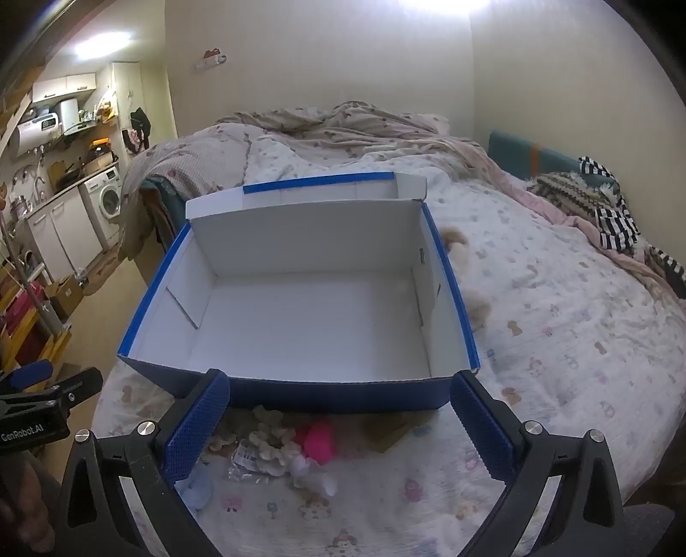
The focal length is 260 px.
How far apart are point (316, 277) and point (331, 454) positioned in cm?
26.2

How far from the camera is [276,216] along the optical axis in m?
0.333

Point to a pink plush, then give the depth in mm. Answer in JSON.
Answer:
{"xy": [320, 438], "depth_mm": 219}

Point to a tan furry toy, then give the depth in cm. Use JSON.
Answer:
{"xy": [456, 239], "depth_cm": 45.6}

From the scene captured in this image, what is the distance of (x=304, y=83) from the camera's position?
4.055 feet

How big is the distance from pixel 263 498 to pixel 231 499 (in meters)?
0.035

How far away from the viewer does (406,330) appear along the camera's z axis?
333 mm

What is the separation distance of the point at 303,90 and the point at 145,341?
1.695m

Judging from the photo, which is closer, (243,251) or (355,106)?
(243,251)

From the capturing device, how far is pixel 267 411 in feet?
0.793

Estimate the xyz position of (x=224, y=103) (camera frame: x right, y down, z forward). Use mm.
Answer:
(-760, -1262, 1251)

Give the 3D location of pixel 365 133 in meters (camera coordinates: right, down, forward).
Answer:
(0.136, -0.909, 1.261)

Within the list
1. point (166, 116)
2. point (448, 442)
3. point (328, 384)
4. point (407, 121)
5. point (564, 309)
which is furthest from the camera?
point (166, 116)

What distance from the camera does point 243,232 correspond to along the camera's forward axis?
0.351 meters

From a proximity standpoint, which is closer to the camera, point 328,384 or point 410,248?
point 328,384

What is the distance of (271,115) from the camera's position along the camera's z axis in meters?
1.285

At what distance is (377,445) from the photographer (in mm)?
240

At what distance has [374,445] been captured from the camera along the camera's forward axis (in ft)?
0.790

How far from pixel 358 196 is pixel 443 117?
146.0 cm
